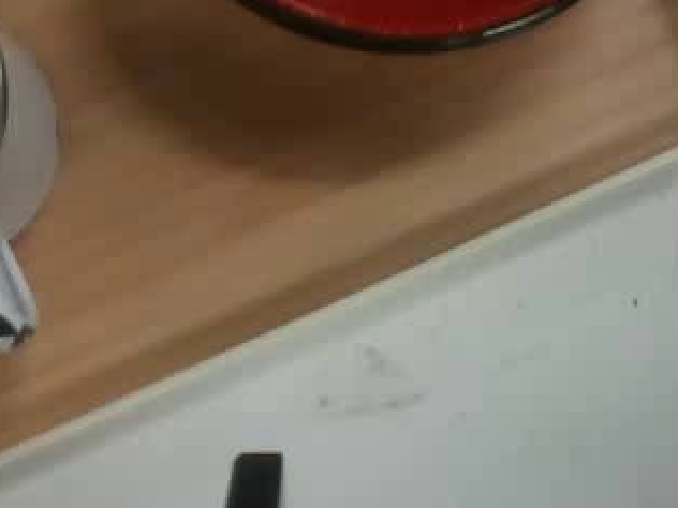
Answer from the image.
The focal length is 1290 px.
Input: From the camera, how far is the tray seen at [303, 213]?
Output: approximately 0.397 meters
Input: How far is the spot at pixel [26, 461] from me, looking through this camera?
Output: approximately 0.393 meters
Input: How far from the spot at pixel [241, 88] is the tray seen at [303, 213]?
Output: approximately 0.043 meters
Input: Estimate how far the spot at pixel [460, 223] lies from the spot at pixel [247, 140] in the physical scene.
Output: approximately 0.070 meters
Input: what is distance between the spot at pixel [26, 461] and the spot at pixel [292, 378]
Output: approximately 0.084 meters
Input: what is distance of the spot at pixel [415, 346] to the camera
Output: approximately 0.396 meters
Input: From where this photo was taken, how far away is the spot at pixel [241, 88]?
Output: approximately 0.399 meters
